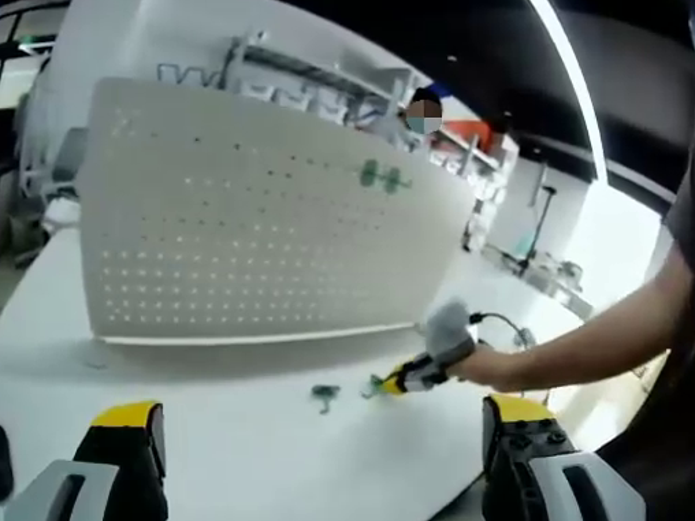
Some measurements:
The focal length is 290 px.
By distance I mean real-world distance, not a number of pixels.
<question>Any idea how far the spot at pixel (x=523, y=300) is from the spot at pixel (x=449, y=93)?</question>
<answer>3345 mm</answer>
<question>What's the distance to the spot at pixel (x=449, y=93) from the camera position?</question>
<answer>3433 mm</answer>
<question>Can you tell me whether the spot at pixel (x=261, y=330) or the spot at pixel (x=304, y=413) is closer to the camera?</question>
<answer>the spot at pixel (x=304, y=413)</answer>
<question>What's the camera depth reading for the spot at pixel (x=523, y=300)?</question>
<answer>1315 mm</answer>
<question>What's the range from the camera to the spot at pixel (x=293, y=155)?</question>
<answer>362 mm</answer>
